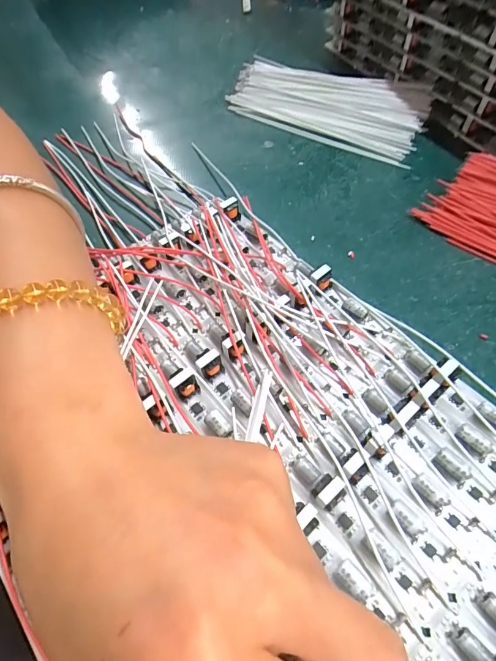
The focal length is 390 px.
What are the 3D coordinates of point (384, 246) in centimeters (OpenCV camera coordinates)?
(7.9, -4.8, 22.7)

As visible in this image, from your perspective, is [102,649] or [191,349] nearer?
[102,649]

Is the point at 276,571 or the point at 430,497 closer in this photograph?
the point at 276,571

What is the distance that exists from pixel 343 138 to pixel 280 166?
0.171 ft

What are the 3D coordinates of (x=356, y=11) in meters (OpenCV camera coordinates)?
(0.080, -0.236, 0.292)

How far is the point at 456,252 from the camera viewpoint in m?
0.222

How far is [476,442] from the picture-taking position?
159 mm

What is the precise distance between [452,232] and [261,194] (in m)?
0.117

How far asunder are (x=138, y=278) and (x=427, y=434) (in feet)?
0.536

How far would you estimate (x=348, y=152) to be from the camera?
26.8 cm

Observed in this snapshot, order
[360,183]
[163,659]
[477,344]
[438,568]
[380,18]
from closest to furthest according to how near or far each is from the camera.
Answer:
1. [163,659]
2. [438,568]
3. [477,344]
4. [360,183]
5. [380,18]

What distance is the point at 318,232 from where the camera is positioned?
234mm

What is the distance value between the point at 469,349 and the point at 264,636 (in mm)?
158

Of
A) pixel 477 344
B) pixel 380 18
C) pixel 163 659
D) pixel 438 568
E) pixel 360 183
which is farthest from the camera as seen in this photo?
pixel 380 18

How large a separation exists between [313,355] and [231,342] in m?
0.040

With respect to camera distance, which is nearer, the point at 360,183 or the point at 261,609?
the point at 261,609

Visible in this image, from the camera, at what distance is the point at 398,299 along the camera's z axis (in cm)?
20.9

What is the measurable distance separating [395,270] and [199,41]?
0.886 feet

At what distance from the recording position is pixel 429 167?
0.847 ft

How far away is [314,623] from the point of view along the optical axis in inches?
3.55

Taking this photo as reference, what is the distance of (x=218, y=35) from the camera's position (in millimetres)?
334

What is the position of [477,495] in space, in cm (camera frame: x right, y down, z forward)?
(9.1, 6.5, 15.6)

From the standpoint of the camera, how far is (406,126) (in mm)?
270
